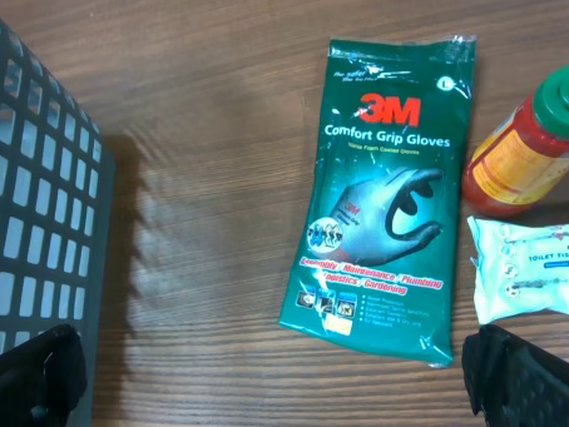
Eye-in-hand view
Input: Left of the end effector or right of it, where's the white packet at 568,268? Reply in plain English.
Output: I'd say right.
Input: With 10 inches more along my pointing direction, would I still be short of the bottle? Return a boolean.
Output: false
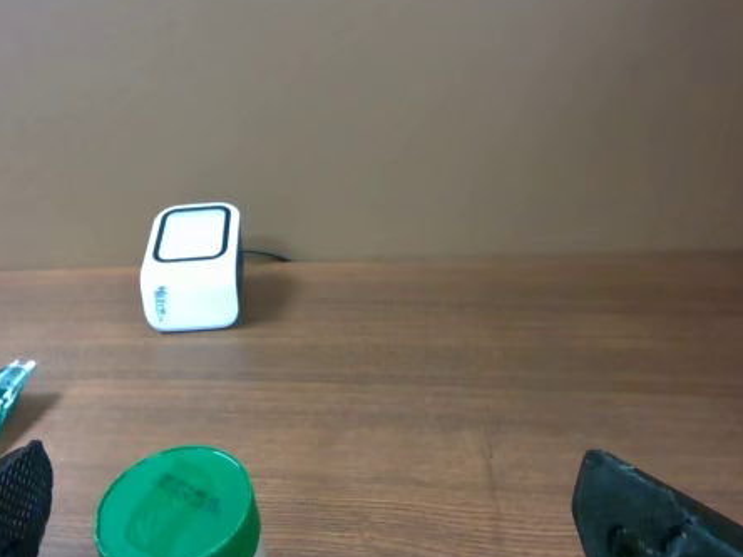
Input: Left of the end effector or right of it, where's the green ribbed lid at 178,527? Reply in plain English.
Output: I'd say left.
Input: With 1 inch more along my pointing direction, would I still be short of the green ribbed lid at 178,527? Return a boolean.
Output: true
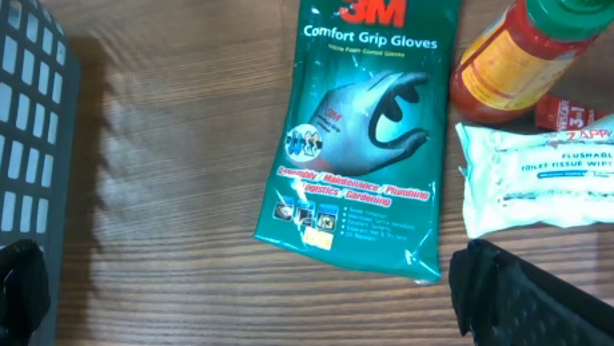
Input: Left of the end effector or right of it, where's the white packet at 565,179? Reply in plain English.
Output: I'd say right.
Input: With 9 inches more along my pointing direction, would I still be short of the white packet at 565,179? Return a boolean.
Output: false
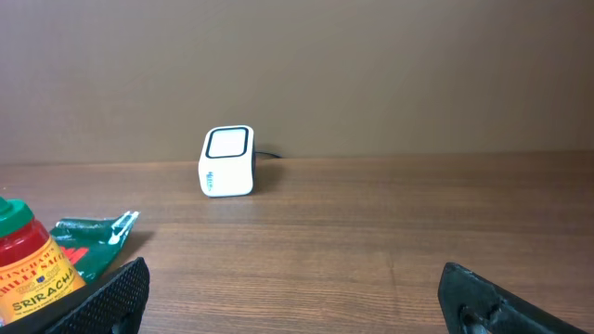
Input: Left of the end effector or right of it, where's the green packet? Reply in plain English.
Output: I'd say left.
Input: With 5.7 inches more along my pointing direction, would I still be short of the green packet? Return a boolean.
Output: true
